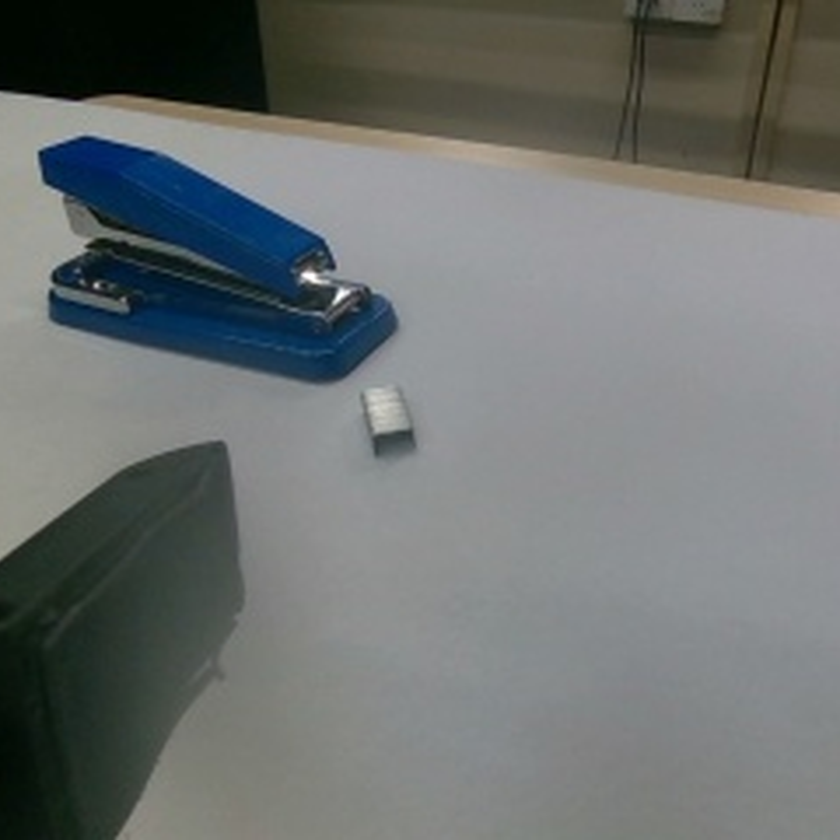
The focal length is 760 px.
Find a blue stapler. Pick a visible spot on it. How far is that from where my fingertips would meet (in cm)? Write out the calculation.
Where the fingertips would meet: pixel (584, 463), depth ≈ 11.2 cm
Blue stapler: pixel (197, 278), depth ≈ 27.2 cm
Ahead = object depth - fingertip depth = 27.2 - 11.2 = 16.0 cm
Right of the fingertips ≈ -12.6 cm
Down from the fingertips ≈ -5.7 cm
Straight-line distance = √(ahead² + right² + down²) = √(16.0² + (-12.6)² + (-5.7)²) = 21.1 cm
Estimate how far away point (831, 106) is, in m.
1.341
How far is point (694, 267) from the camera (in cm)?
33.2
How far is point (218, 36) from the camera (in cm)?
118.0
